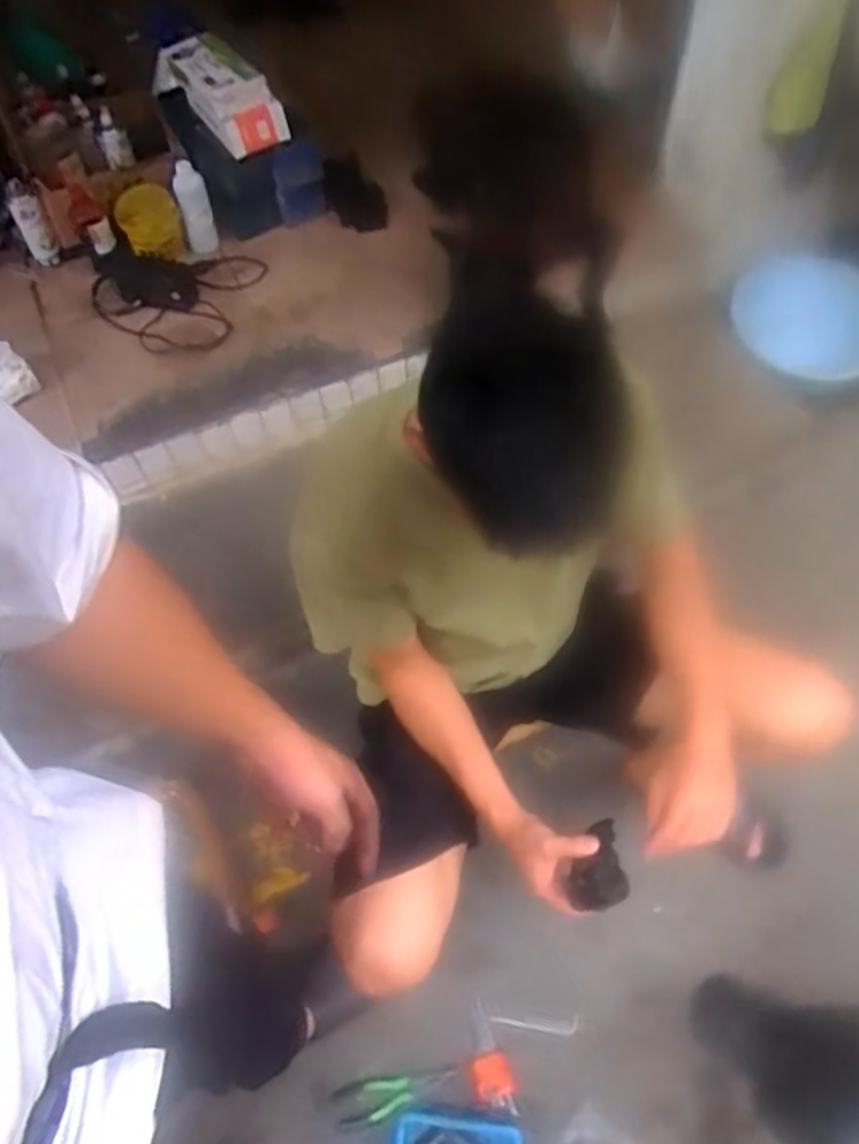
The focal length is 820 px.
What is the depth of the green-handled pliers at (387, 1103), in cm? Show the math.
Edges: (329, 1105), (461, 1072)
Physical size across the line of sight ≈ 19.5 cm
Apparent size = √((461 − 329)² + (1105 − 1072)²) = 136 px
Distance from the camera = focal length × physical size ÷ apparent size = 820 × 19.5 ÷ 136 = 117.6 cm
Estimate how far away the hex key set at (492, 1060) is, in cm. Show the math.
Edges: (477, 1000), (503, 1110)
Physical size across the line of sight ≈ 16.8 cm
Apparent size = √((503 − 477)² + (1110 − 1000)²) = 113 px
Distance from the camera = focal length × physical size ÷ apparent size = 820 × 16.8 ÷ 113 = 121.9 cm
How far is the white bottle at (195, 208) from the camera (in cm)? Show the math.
Edges: (181, 159), (208, 256)
Physical size across the line of sight ≈ 20.9 cm
Apparent size = √((208 − 181)² + (256 − 159)²) = 101 px
Distance from the camera = focal length × physical size ÷ apparent size = 820 × 20.9 ÷ 101 = 169.7 cm
